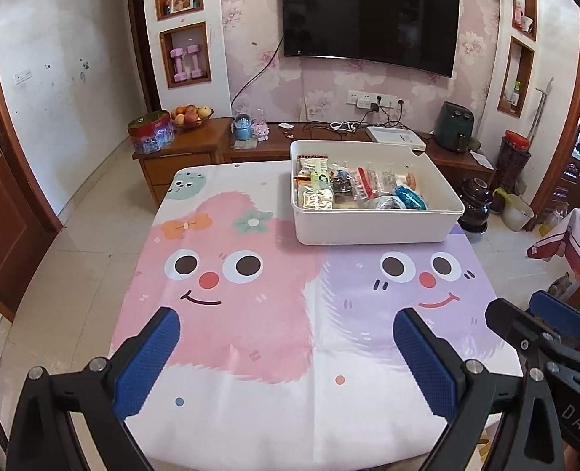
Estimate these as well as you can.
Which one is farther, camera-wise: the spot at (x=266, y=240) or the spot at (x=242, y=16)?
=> The spot at (x=242, y=16).
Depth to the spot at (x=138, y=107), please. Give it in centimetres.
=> Approx. 247.9 cm.
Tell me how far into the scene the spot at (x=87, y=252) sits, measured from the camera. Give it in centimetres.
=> Approx. 133.6 cm.
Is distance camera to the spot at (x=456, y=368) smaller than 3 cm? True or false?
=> False.
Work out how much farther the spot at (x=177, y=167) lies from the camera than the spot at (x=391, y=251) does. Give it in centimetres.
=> Approx. 80.7 cm.
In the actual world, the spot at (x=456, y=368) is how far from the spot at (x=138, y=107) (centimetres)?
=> Approx. 346.0 cm.
